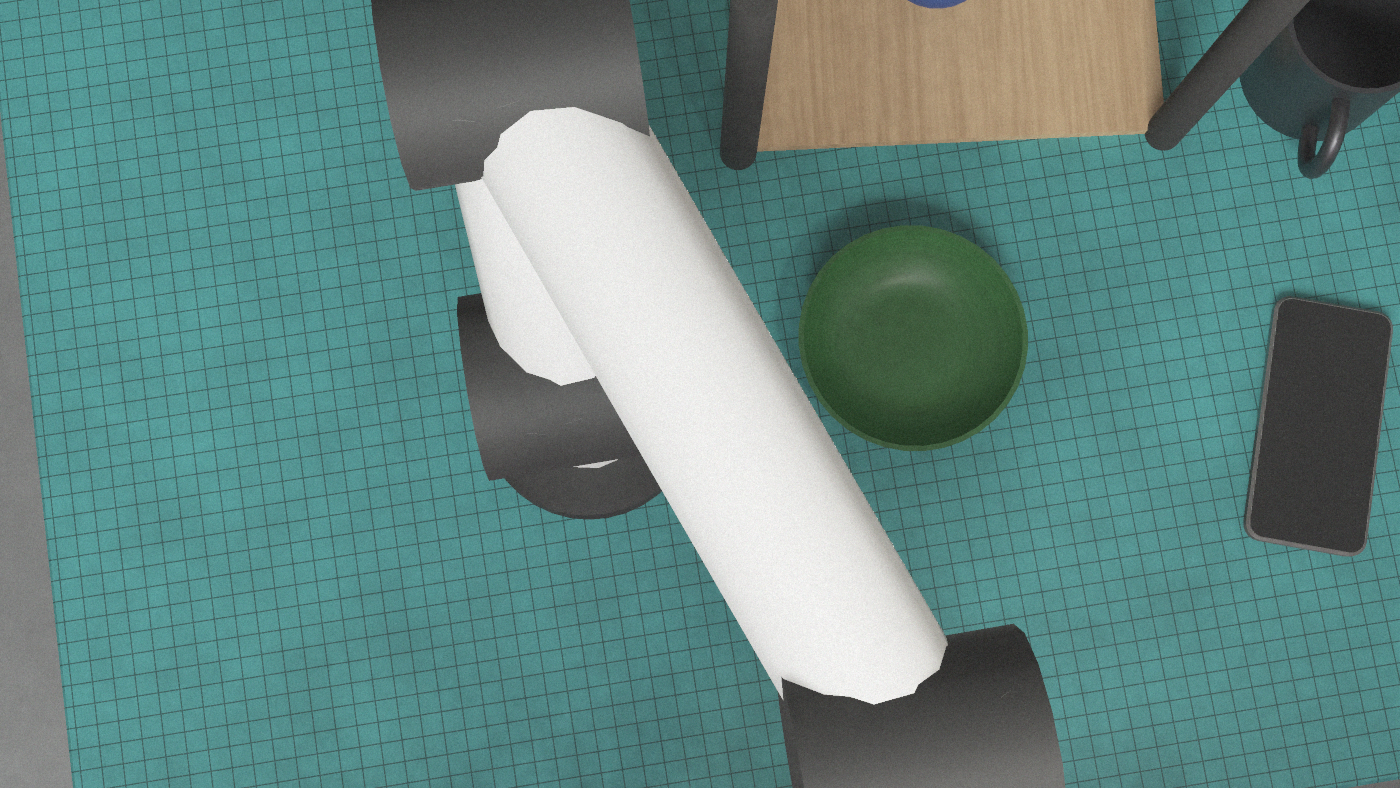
depth of the bowl at column 913, row 338 = 106 cm
the spot at column 1122, row 368 range from camera = 106 cm
further back: the phone at column 1318, row 426 or the spot at column 618, row 327 = The phone at column 1318, row 426
Euclidean distance the phone at column 1318, row 426 to the spot at column 914, row 62 = 31 cm
est. distance the mug at column 1342, row 54 to the spot at column 618, row 327 = 57 cm
closer to camera (the spot at column 502, row 437 vs the spot at column 1260, row 76) = The spot at column 502, row 437
